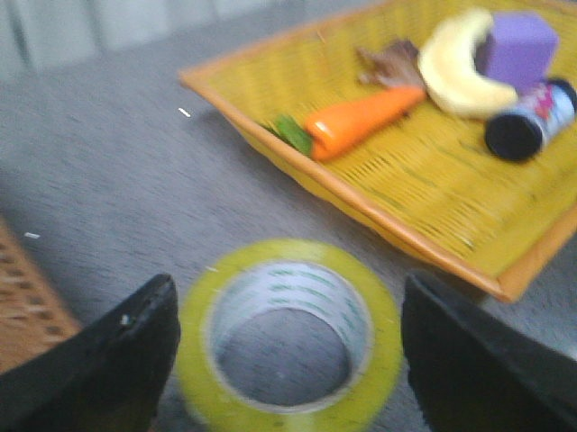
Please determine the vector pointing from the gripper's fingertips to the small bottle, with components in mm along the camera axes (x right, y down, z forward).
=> 186, -87, 241
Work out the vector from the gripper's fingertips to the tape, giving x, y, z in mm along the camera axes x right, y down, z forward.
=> 14, 12, 134
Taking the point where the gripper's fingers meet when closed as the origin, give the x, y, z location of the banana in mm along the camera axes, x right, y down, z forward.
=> 159, -130, 295
